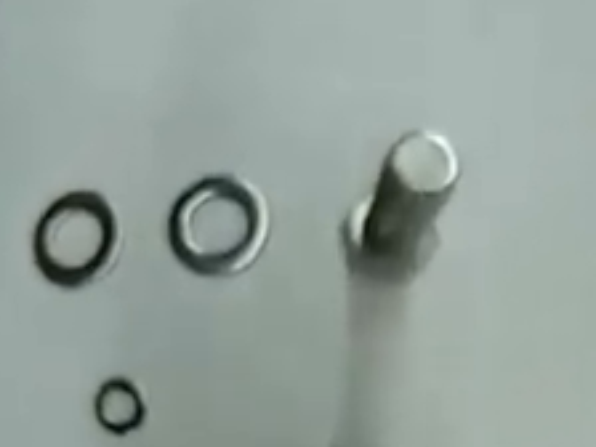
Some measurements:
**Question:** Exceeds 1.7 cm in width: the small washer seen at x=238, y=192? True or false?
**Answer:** true

